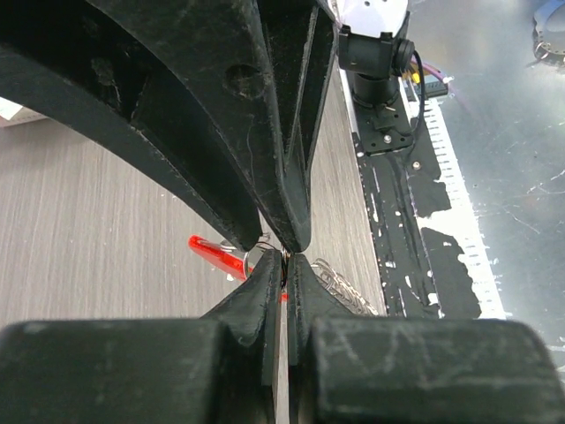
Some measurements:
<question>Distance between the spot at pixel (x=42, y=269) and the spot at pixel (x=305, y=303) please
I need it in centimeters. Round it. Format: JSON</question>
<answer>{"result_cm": 60}</answer>
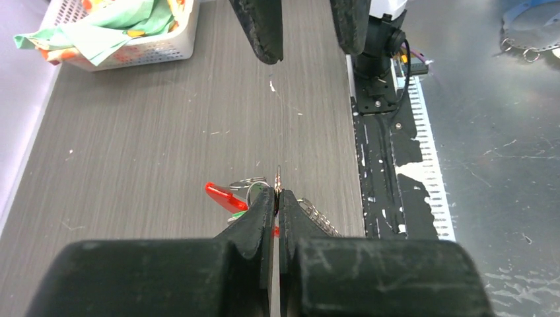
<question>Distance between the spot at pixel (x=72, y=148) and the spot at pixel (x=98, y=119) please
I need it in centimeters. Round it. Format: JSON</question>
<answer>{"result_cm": 8}</answer>
